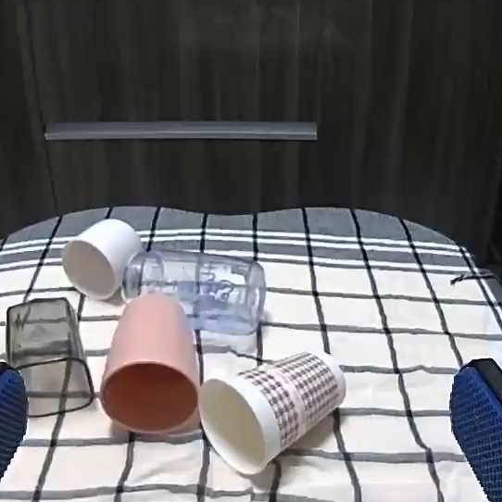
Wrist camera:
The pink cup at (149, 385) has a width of 6.6 centimetres.
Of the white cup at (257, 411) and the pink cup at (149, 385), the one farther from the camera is the pink cup.
